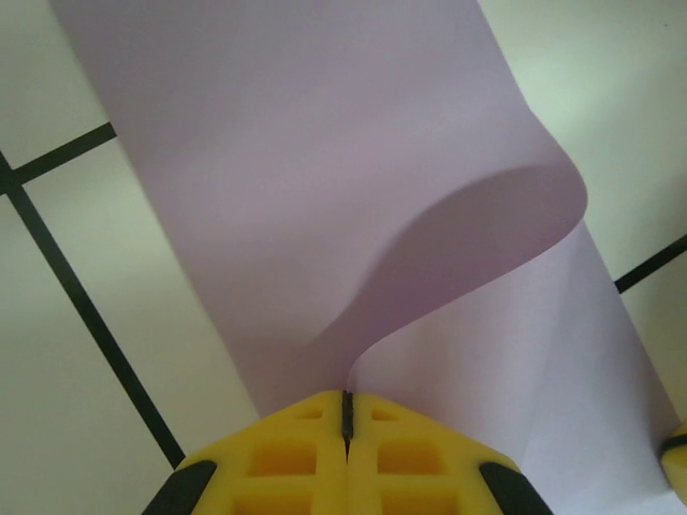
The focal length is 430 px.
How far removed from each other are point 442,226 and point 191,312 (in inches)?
2.62

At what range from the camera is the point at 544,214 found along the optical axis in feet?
0.374

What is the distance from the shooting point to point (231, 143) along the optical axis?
0.343ft

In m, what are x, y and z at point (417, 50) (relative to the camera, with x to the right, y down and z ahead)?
(0.020, -0.055, 0.111)

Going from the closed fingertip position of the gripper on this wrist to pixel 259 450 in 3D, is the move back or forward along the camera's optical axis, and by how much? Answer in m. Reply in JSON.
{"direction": "back", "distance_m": 0.024}

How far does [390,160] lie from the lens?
0.359 feet

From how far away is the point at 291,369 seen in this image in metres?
0.104

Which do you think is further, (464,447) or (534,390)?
(534,390)

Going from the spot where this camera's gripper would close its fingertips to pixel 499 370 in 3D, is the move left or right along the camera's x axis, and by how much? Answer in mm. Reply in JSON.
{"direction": "right", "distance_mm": 38}

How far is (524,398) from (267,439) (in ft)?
0.230

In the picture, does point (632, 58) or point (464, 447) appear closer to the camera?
point (464, 447)

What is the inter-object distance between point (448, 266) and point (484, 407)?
36mm

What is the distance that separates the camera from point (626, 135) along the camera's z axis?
0.386ft

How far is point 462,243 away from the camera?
111 mm

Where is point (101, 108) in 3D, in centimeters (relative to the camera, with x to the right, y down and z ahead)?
(-5.8, -3.6, 10.1)

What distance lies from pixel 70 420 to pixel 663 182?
166mm

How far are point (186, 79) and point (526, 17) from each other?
0.092 meters

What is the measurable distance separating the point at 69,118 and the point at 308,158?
0.058 metres

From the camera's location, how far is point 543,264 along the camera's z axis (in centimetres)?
11.3

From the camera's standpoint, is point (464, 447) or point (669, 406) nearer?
point (464, 447)

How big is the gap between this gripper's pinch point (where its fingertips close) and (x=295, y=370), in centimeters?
1.8

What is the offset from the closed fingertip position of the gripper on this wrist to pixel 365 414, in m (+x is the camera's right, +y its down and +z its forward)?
(0.003, -0.005, -0.014)

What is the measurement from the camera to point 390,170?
0.358 ft

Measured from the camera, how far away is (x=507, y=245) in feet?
0.368

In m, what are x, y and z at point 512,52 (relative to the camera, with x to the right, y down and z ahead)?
(0.047, -0.057, 0.114)
